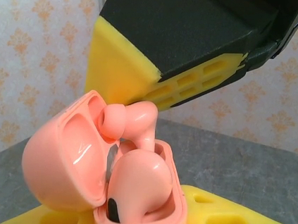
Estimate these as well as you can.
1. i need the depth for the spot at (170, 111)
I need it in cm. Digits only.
79.8
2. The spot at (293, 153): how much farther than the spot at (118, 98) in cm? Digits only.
48.9
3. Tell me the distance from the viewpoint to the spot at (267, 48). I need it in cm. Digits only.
11.2
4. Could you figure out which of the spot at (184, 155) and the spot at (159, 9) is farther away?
spot at (184, 155)
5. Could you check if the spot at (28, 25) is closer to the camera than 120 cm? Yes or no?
Yes
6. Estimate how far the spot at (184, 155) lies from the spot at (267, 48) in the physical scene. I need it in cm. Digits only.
48.6
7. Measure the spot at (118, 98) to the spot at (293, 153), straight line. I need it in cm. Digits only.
58.9
